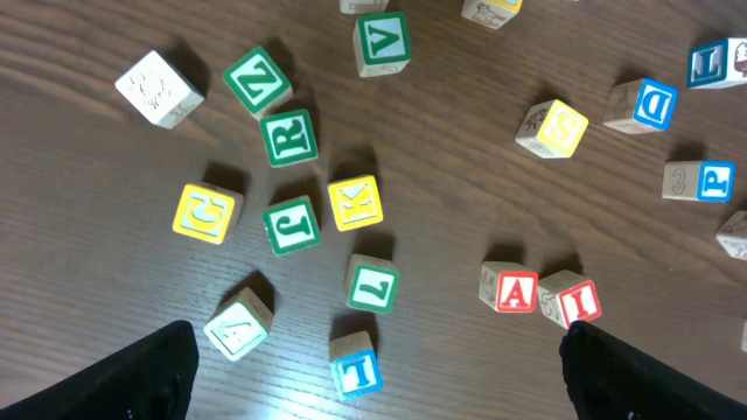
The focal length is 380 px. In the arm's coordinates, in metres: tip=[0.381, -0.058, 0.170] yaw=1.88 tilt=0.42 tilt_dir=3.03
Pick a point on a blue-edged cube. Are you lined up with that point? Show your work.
Blue-edged cube: pixel (356, 373)
Where the gripper would land: (330, 239)
Error right in the picture ~ 0.016 m
Error up in the picture ~ -0.086 m
Picture right, in the arm's axes = (cos(yaw), sin(yaw)) = (cos(1.88), sin(1.88)) = (-0.304, 0.953)
Picture up, in the arm's axes = (-sin(yaw), cos(yaw)) = (-0.953, -0.304)
Move = error right * picture right + error up * picture up = 0.016 * (-0.304, 0.953) + (-0.086) * (-0.953, -0.304) = (0.077, 0.041) m
Goal = tip + move = (0.381, -0.058) + (0.077, 0.041) = (0.458, -0.017) m
Distance to move = sqrt(0.077**2 + 0.041**2) = 0.087 m
Lined up (within 0.02 m)? 0.087 >= 0.02, so no
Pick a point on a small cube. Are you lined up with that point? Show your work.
Small cube: pixel (237, 328)
Where the gripper would land: (330, 239)
Error right in the picture ~ -0.058 m
Error up in the picture ~ -0.052 m
Picture right, in the arm's axes = (cos(yaw), sin(yaw)) = (cos(1.88), sin(1.88)) = (-0.304, 0.953)
Picture up, in the arm's axes = (-sin(yaw), cos(yaw)) = (-0.953, -0.304)
Move = error right * picture right + error up * picture up = -0.058 * (-0.304, 0.953) + (-0.052) * (-0.953, -0.304) = (0.067, -0.039) m
Goal = tip + move = (0.381, -0.058) + (0.067, -0.039) = (0.448, -0.097) m
Distance to move = sqrt(0.067**2 + (-0.039)**2) = 0.078 m
Lined up (within 0.02 m)? 0.078 >= 0.02, so no
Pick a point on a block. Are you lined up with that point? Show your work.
Block: pixel (154, 86)
Where the gripper would land: (330, 239)
Error right in the picture ~ -0.101 m
Error up in the picture ~ 0.093 m
Picture right, in the arm's axes = (cos(yaw), sin(yaw)) = (cos(1.88), sin(1.88)) = (-0.304, 0.953)
Picture up, in the arm's axes = (-sin(yaw), cos(yaw)) = (-0.953, -0.304)
Move = error right * picture right + error up * picture up = -0.101 * (-0.304, 0.953) + 0.093 * (-0.953, -0.304) = (-0.058, -0.125) m
Goal = tip + move = (0.381, -0.058) + (-0.058, -0.125) = (0.323, -0.183) m
Distance to move = sqrt((-0.058)**2 + (-0.125)**2) = 0.138 m
Lined up (within 0.02 m)? 0.138 >= 0.02, so no
